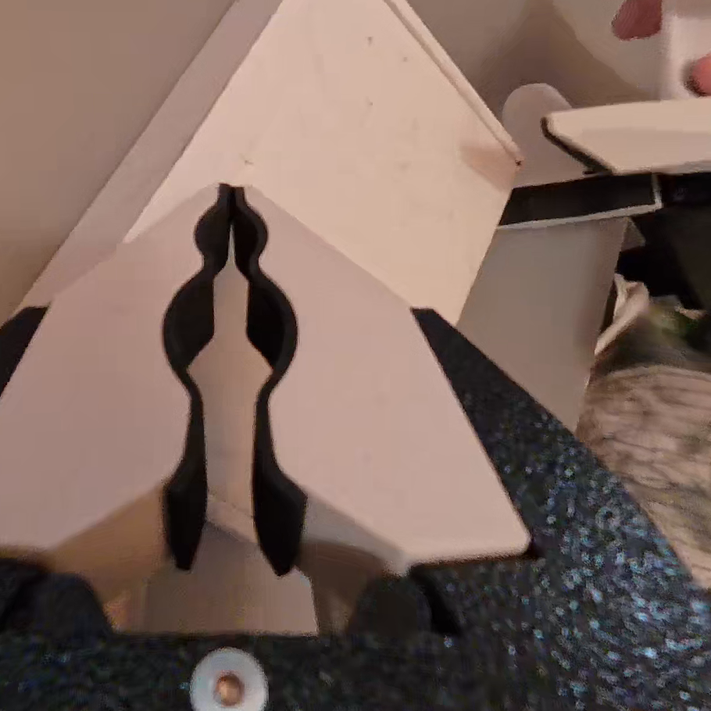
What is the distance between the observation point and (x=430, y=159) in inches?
7.69

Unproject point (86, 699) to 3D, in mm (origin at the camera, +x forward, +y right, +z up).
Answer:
(51, -22, -26)

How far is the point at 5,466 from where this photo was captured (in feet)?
0.226

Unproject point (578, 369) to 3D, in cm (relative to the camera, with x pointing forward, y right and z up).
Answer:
(37.7, 11.6, -0.2)

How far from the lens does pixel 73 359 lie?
8.3 cm

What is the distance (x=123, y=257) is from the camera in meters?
0.101

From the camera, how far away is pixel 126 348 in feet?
0.280

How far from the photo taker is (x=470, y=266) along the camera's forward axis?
0.694ft

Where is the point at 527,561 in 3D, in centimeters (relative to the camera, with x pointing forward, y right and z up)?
(7.2, 1.6, -2.0)

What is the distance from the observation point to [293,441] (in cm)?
7.8

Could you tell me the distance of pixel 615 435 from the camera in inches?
16.23

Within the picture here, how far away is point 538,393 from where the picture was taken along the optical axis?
0.350m
